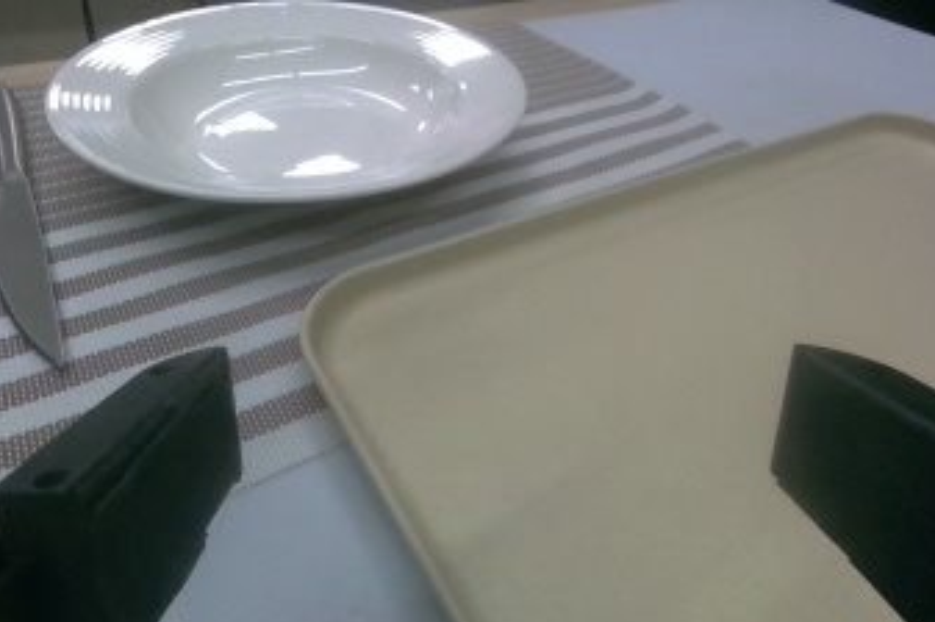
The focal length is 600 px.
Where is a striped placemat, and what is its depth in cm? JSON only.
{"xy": [184, 273], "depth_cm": 22.6}
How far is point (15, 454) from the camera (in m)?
0.168
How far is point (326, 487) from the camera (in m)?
0.171
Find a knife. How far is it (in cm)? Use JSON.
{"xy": [12, 242], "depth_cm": 22.8}
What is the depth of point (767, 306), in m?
0.234
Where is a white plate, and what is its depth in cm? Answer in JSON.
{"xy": [273, 101], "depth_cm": 32.1}
